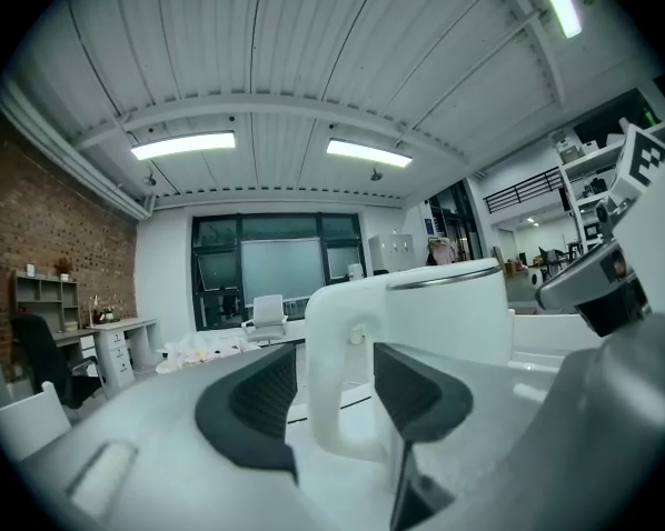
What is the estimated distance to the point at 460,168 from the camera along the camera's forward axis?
229.6 centimetres

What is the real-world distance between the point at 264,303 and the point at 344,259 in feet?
6.521

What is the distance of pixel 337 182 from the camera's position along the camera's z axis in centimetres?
301.0

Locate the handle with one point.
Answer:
[331,364]

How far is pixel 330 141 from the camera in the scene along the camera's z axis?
1.536 m

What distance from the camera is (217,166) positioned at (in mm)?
1949

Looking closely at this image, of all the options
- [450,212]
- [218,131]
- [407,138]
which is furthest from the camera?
[450,212]

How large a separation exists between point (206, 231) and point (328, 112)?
9.814 ft

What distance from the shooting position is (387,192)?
11.716 ft

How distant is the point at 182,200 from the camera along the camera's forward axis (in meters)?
2.336

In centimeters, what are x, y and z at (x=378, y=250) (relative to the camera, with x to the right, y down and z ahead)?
(90.7, -29.4, 321.2)

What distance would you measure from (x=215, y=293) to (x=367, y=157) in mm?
3286

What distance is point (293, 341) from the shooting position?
276.1 centimetres

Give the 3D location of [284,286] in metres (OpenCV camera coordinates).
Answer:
(-0.931, 0.399, 3.152)

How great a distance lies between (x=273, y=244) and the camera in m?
3.202

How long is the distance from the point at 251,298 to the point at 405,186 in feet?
12.824

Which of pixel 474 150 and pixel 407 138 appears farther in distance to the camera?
pixel 474 150
